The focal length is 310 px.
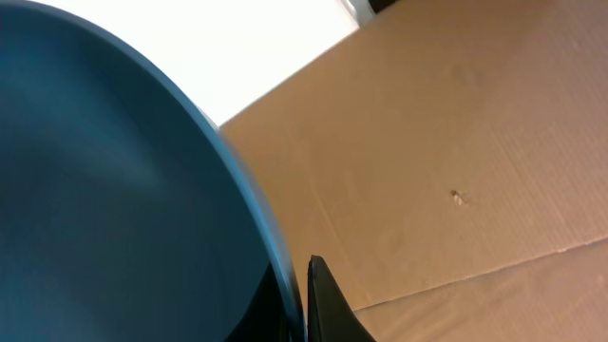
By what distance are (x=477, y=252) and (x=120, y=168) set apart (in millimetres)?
454

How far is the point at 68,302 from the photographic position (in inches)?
5.48

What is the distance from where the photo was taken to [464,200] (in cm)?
43.0

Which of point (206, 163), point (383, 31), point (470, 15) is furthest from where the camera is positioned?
point (383, 31)

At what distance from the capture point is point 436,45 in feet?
1.418

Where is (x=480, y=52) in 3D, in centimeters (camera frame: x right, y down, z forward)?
(24.0, -15.6, 40.9)

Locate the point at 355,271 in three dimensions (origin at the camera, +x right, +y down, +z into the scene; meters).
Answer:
(0.090, 0.168, 0.508)

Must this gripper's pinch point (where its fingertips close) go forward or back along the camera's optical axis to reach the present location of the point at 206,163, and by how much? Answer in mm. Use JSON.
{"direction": "forward", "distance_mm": 24}

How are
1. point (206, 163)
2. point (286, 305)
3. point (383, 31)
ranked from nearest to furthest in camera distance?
point (286, 305) < point (206, 163) < point (383, 31)

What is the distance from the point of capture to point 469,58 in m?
0.415

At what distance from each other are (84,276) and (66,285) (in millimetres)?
10

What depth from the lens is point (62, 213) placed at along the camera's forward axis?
0.138 metres

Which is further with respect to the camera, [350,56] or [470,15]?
[350,56]

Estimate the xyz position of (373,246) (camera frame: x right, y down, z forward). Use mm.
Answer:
(116, 123, 492)

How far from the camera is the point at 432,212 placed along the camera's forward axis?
0.450 m

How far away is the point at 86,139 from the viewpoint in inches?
5.18

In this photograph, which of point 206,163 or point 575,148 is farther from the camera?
point 575,148

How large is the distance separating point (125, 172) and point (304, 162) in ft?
1.355

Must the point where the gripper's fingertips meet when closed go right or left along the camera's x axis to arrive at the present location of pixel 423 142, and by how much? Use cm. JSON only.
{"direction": "right", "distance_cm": 17.8}

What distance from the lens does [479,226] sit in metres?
0.424

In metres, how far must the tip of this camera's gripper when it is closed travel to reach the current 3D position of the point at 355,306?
0.469

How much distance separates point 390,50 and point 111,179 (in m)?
0.433

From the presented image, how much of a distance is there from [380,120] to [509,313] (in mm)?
321

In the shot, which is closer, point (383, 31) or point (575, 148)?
point (575, 148)

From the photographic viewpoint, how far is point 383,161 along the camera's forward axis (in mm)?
476

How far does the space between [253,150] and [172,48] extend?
0.263m

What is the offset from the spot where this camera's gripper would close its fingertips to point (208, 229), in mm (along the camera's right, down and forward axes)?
(-36, -11, 26)
